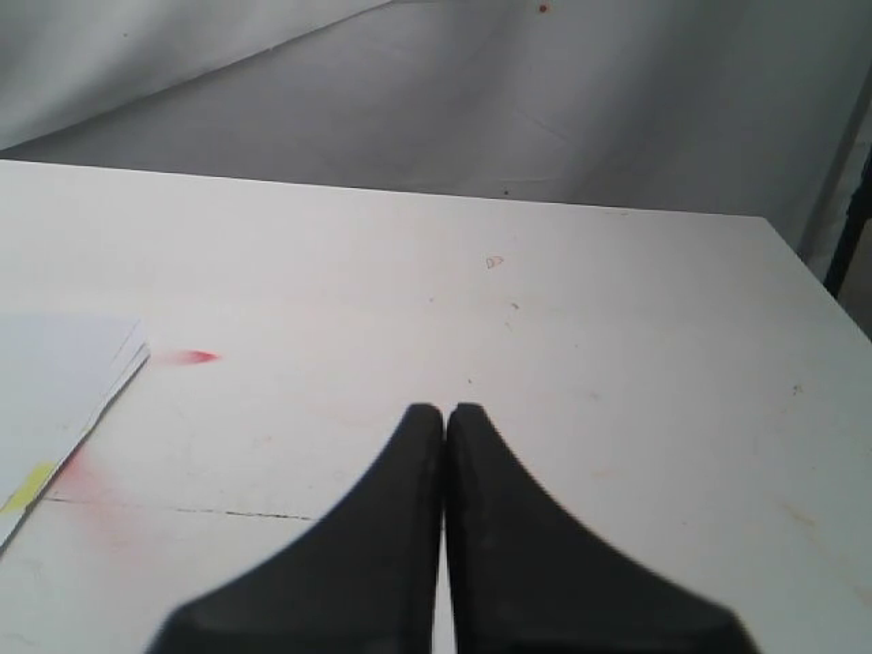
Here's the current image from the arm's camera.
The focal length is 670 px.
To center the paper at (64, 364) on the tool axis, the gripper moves 22.4 centimeters to the left and 10.8 centimeters down.
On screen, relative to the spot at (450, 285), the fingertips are lower.
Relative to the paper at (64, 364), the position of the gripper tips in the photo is lower.
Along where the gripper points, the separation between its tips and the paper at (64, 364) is 27.5 centimeters.
